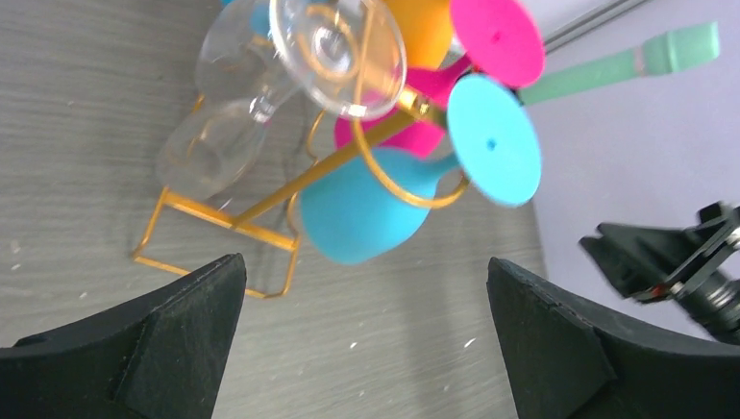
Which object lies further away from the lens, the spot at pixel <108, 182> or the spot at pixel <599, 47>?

The spot at pixel <599, 47>.

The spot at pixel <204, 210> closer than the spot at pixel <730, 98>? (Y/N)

Y.

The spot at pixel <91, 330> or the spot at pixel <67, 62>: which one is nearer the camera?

The spot at pixel <91, 330>.

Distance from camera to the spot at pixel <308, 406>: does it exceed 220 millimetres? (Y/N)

Y.

